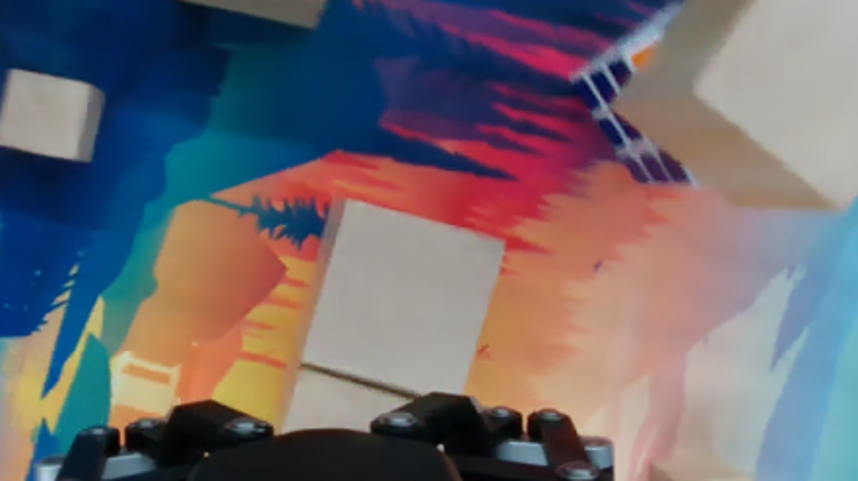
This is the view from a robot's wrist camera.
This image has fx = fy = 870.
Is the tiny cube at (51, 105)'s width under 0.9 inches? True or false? False.
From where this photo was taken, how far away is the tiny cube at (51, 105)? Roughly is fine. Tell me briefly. 13 inches or so.
